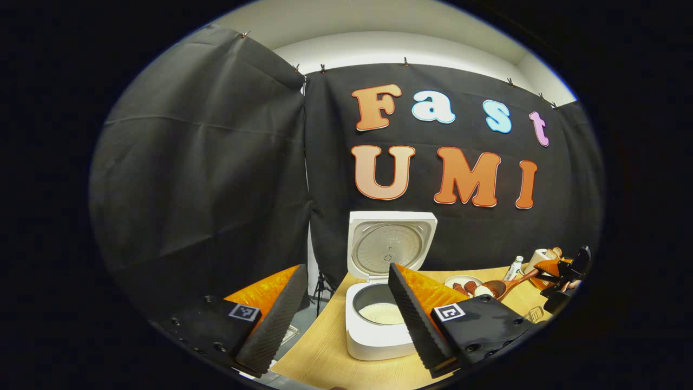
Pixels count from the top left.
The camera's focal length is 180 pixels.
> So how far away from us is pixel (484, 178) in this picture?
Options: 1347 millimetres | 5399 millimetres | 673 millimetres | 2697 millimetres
673 millimetres
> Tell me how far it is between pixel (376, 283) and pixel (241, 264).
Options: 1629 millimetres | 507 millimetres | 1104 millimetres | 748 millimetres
507 millimetres
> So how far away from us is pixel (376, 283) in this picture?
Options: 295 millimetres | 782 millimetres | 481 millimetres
481 millimetres
